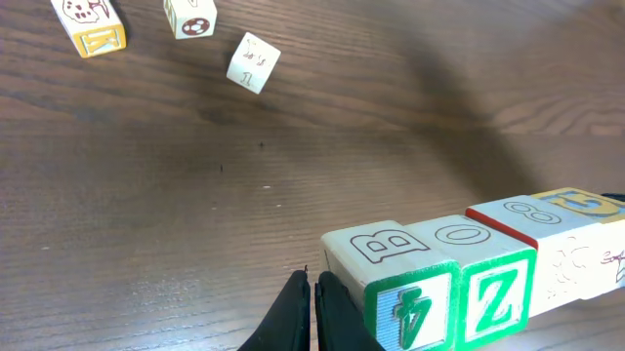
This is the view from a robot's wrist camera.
With the origin at the white bee block at [257, 55] and x increasing to the right in the image, is the pale end block at [397, 276]'s x coordinate negative or positive?
=> positive
Seen from the camera, does reaching the white bee block at [257, 55] from its right put the hand between the pale end block at [397, 276] and the white bee block at [257, 55]?
=> yes
